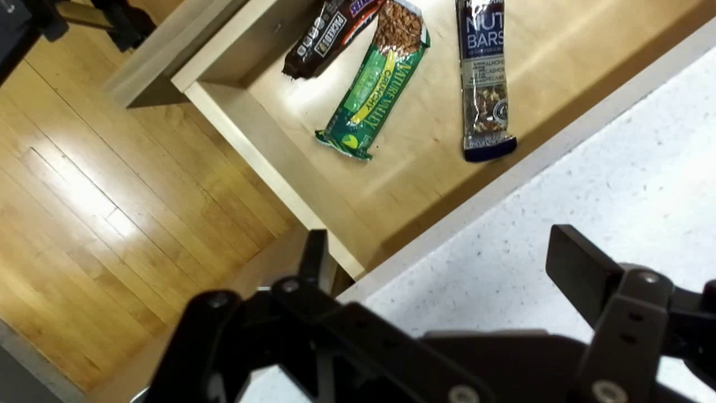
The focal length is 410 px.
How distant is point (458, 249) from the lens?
0.776 feet

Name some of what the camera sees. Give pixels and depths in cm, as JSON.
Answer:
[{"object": "dark brown bar", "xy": [329, 40], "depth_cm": 33.1}, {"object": "nut bar", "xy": [484, 84], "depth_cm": 33.8}, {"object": "green bar", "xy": [374, 101], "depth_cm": 34.3}]

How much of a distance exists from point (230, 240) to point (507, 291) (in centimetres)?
104.2

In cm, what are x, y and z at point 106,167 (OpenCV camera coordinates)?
(-71.4, -8.3, 114.1)

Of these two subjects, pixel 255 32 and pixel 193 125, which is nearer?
pixel 255 32

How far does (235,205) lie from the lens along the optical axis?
114.5cm

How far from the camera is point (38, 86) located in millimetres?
1090

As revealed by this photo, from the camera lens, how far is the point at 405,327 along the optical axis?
25.2cm

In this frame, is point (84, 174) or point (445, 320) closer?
point (445, 320)

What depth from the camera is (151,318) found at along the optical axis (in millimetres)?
1257

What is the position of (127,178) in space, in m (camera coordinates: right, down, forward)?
(-0.657, -0.052, 1.145)

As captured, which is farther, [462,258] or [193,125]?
[193,125]

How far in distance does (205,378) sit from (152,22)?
376 millimetres

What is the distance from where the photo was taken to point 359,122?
34.9cm

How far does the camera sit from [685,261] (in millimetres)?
231

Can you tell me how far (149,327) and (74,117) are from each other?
65.0 cm

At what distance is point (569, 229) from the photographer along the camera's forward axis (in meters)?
0.149

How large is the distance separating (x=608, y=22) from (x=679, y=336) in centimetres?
32.1
